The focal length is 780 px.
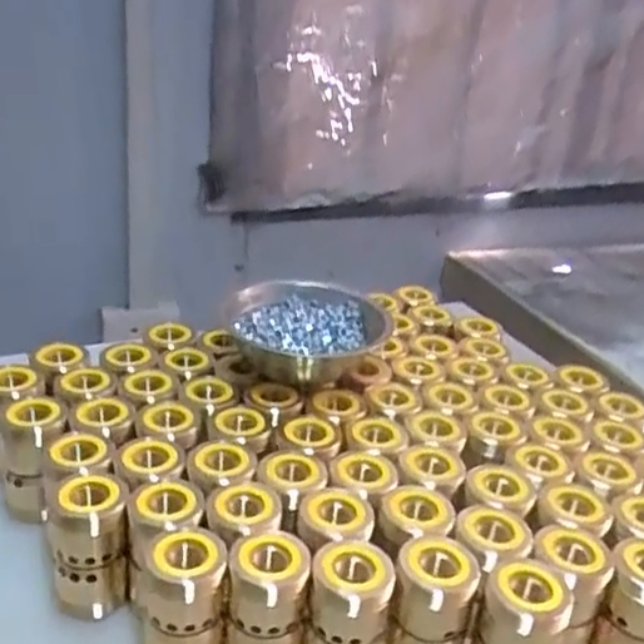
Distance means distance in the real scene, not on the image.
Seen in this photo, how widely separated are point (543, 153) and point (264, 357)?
0.79 m

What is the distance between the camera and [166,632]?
1.247ft

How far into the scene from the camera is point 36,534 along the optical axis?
48.9 cm

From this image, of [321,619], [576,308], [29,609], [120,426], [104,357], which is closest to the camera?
[321,619]

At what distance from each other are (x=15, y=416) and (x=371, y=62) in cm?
71.0

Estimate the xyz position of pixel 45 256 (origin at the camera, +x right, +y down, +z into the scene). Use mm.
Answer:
(-320, -76, 895)

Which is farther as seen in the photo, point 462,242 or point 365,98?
point 462,242

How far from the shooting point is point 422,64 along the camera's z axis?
3.494ft

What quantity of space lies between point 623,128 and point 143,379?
99.0 cm

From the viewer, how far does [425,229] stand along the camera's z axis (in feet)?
3.71

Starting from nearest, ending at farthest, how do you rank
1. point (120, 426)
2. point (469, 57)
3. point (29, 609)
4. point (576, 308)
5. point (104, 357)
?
point (29, 609) → point (120, 426) → point (104, 357) → point (576, 308) → point (469, 57)

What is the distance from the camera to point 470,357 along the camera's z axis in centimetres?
63.8

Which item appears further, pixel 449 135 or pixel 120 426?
pixel 449 135

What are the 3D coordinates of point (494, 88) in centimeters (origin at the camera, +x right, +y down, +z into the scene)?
(24.8, -33.6, 112.4)

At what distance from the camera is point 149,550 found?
38.9 cm

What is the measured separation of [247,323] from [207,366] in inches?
1.74

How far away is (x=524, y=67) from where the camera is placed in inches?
43.56

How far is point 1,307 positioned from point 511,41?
2.566 ft

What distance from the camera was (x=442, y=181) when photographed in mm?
1123

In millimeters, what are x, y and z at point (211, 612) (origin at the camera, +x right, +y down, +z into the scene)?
(-54, 142, 380)

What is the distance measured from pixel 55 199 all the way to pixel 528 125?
69.8 cm

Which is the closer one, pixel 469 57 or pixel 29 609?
pixel 29 609

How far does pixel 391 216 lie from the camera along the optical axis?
3.590ft
